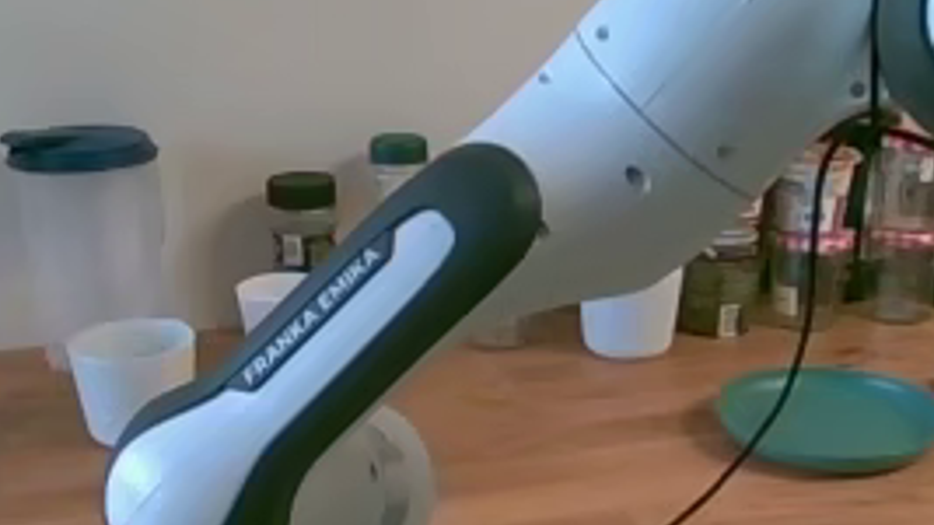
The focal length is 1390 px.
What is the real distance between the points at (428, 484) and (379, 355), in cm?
14.7
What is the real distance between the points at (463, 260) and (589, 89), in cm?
9.0
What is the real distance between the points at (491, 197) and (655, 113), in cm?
8.1
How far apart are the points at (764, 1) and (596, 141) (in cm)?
8.6
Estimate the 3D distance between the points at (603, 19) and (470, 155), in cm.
8.5
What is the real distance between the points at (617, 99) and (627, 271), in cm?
7.5
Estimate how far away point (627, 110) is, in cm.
57.3
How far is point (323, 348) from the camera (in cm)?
59.0
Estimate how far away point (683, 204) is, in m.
0.591
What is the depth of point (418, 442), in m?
0.719
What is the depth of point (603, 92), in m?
0.577
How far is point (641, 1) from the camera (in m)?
0.577
